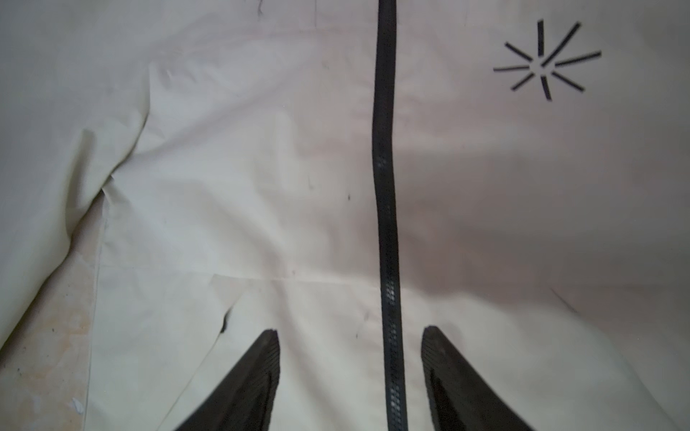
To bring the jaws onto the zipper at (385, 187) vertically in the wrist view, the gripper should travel 0.028 meters up.
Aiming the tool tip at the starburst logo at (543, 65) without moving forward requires 0.121 meters to the right and 0.097 meters up.
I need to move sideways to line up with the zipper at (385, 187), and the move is 0.026 meters to the right.
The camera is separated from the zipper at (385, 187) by 0.167 meters.
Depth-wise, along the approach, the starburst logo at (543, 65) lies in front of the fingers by 0.109 meters.
